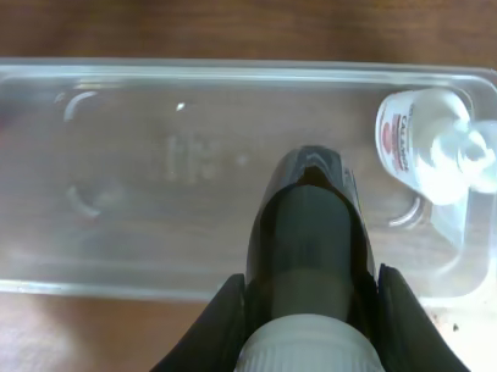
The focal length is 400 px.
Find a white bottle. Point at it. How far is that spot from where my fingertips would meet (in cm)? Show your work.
Where the fingertips would meet: pixel (291, 296), depth ≈ 9.5 cm
White bottle: pixel (451, 154), depth ≈ 19.1 cm
Forward = object depth - fingertip depth = 19.1 - 9.5 = 9.6 cm
Right of the fingertips ≈ 7.7 cm
Down from the fingertips ≈ -3.3 cm
Straight-line distance = sqrt(forward^2 + right^2 + down^2) = sqrt(9.6^2 + 7.7^2 + (-3.3)^2) = 12.7 cm
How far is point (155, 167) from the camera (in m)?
0.321
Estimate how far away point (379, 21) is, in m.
0.299
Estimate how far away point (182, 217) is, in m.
0.326
